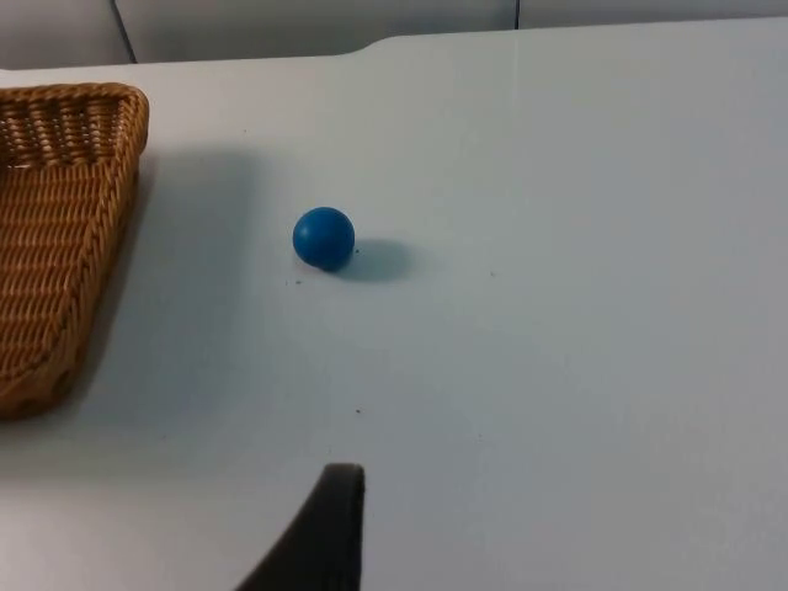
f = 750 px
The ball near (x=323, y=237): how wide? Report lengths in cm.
4.4 cm or so.
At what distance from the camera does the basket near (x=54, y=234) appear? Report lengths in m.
The camera is 0.569 m from the basket near (x=54, y=234).
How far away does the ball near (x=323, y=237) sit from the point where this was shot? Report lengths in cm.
It's about 50.6 cm away.
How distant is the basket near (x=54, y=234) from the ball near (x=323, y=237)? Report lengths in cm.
Somewhere around 21.6 cm.
